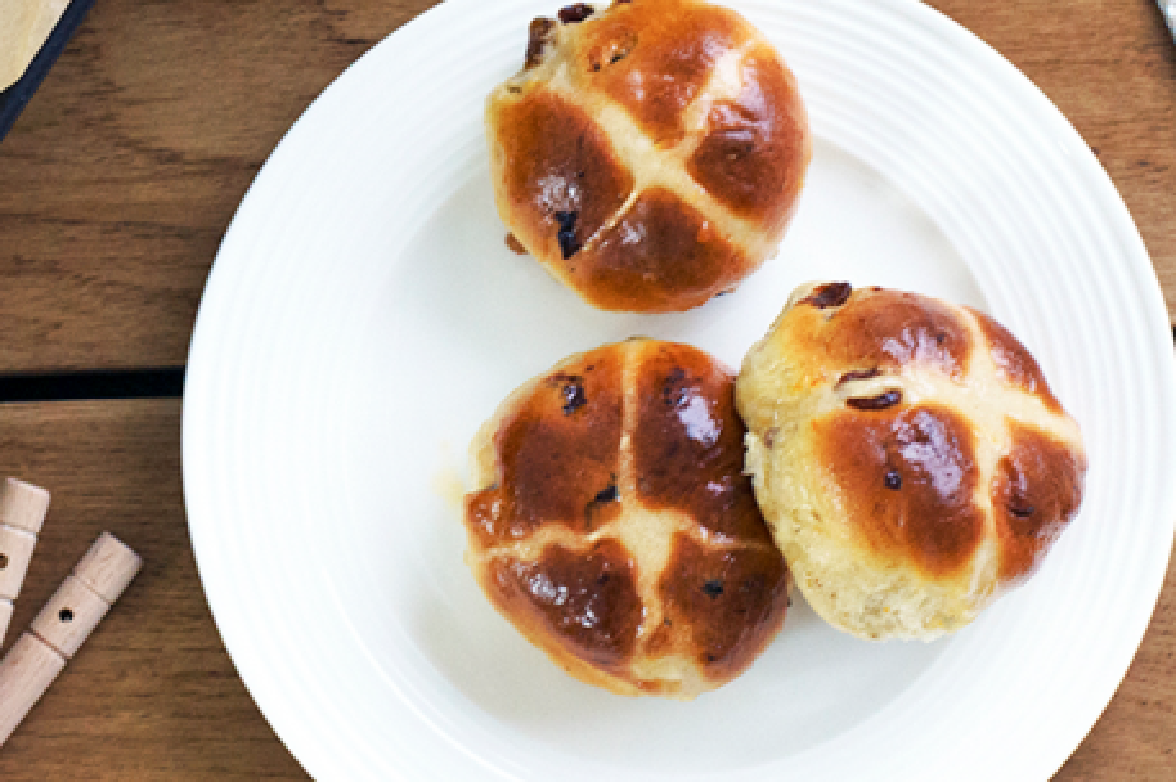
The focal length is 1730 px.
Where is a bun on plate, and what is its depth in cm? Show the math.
Pixel: (904, 456)
Edge pixels: (799, 291), (992, 598)
Size in the image = √((992 − 799)² + (598 − 291)²) = 363 px
Physical size ≈ 7.1 cm
Depth = focal length × physical size ÷ size in the image = 1730 × 7.1 ÷ 363 = 33.8 cm
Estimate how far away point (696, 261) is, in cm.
35.0
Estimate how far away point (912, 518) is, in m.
0.328
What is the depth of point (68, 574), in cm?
38.8
